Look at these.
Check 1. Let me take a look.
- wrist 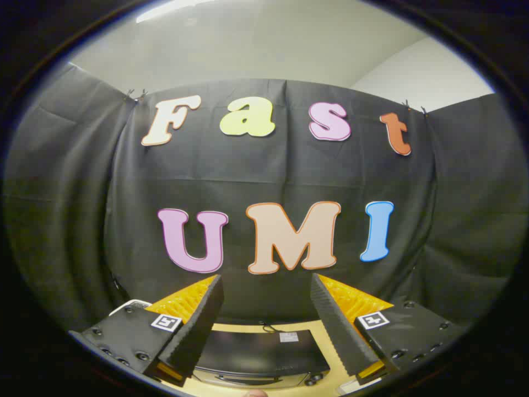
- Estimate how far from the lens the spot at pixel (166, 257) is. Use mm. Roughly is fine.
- 625 mm.
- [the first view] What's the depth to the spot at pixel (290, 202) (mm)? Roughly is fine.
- 659 mm.
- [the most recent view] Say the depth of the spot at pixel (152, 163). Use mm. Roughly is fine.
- 650 mm.
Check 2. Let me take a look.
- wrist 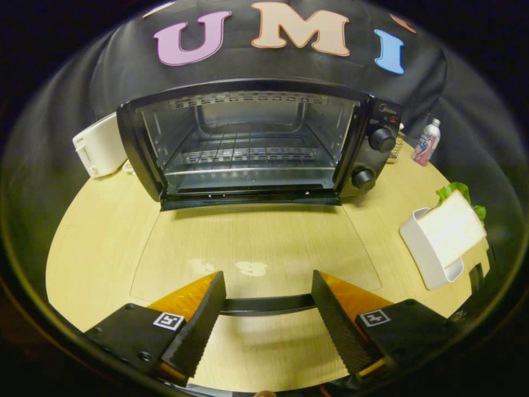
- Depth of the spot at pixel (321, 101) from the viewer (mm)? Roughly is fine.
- 159 mm.
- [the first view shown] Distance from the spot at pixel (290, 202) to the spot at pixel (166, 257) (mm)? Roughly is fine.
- 561 mm.
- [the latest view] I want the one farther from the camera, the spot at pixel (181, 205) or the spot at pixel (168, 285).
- The spot at pixel (181, 205).
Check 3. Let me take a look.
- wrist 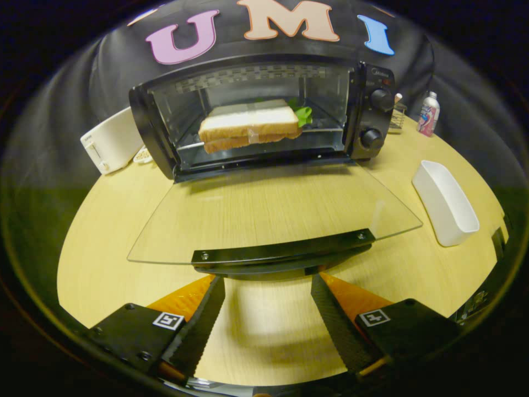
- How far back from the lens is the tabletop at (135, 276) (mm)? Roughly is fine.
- 167 mm.
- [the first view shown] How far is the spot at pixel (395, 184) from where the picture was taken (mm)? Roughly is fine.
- 701 mm.
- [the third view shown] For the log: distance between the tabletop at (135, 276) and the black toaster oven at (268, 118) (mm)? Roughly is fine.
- 275 mm.
